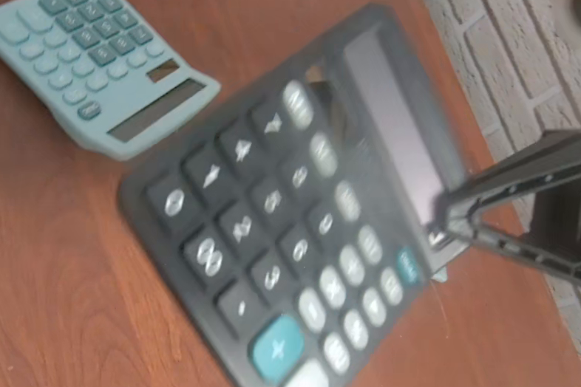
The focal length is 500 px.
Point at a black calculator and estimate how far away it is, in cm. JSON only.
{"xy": [267, 206], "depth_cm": 18.8}
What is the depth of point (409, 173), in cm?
23.8
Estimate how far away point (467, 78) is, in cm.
76.0
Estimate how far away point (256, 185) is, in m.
0.186
